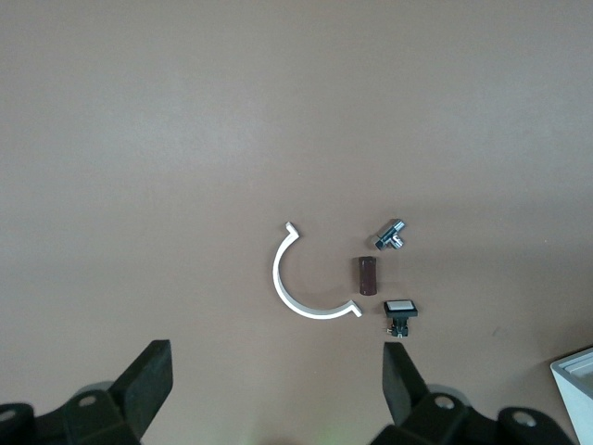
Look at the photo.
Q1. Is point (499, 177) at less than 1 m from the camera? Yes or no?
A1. Yes.

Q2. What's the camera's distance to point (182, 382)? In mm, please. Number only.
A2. 669

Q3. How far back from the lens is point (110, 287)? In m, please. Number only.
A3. 0.643

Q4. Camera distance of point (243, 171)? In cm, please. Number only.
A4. 59.7

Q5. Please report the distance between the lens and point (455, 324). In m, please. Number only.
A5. 0.628

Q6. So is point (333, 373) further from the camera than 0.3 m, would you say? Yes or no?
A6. Yes.

